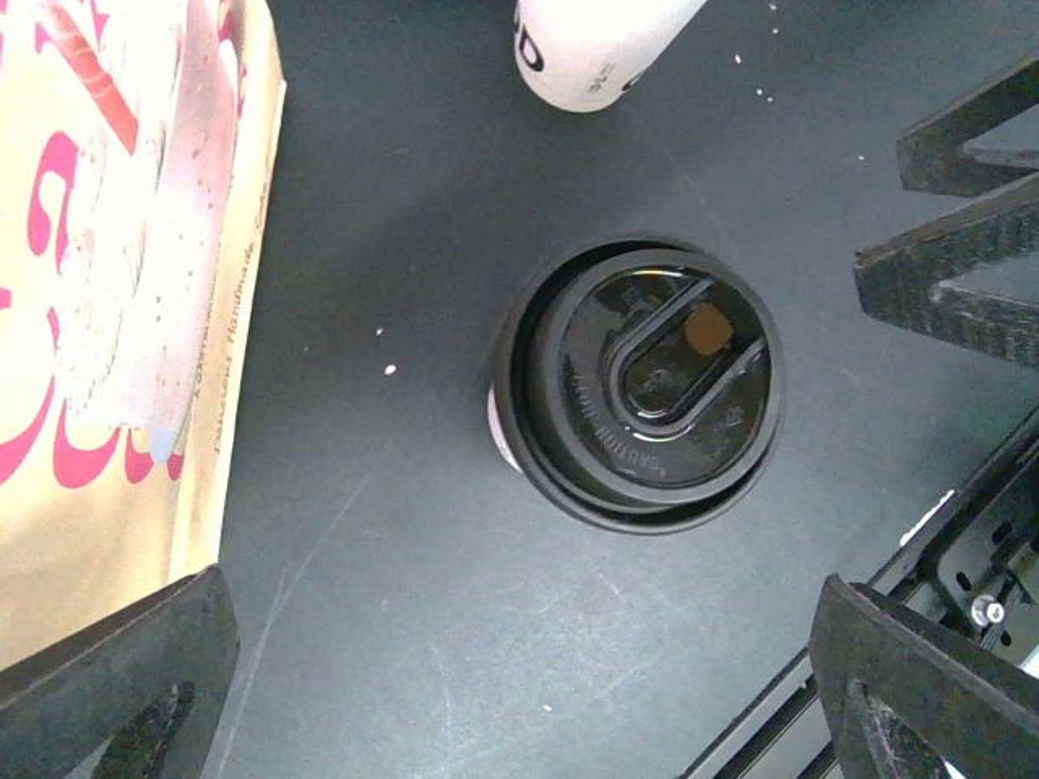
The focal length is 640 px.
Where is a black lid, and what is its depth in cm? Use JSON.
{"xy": [643, 382], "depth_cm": 17.8}
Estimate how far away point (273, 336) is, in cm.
27.2
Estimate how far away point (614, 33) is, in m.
0.25
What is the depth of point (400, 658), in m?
0.27
